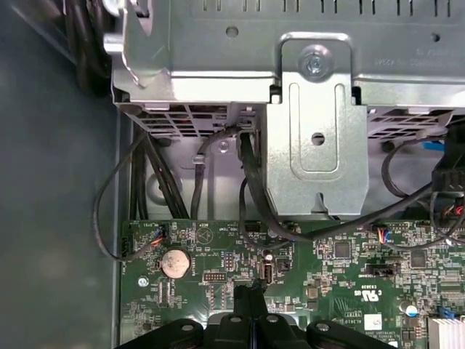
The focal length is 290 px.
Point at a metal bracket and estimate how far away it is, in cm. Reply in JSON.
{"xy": [315, 149], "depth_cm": 13.6}
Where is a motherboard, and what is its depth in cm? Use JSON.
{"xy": [346, 279], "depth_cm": 21.4}
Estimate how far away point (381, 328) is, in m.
0.213
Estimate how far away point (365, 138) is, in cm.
13.7
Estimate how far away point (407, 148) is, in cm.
23.7
